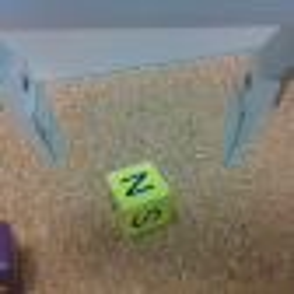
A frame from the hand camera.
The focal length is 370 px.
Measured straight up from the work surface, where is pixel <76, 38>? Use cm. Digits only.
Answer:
3.3
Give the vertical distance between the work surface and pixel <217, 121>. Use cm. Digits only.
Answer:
0.0
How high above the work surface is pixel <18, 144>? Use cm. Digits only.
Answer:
0.0
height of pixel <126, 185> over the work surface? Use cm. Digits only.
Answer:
3.5
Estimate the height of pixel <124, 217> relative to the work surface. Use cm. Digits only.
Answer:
2.6
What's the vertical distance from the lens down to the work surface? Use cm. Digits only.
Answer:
22.8
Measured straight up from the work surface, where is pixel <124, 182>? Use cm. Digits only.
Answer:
3.5
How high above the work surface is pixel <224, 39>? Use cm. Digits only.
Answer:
1.7
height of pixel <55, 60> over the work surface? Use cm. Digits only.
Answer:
1.6
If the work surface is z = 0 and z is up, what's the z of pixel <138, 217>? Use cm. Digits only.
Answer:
2.1
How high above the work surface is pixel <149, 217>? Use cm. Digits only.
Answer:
1.6
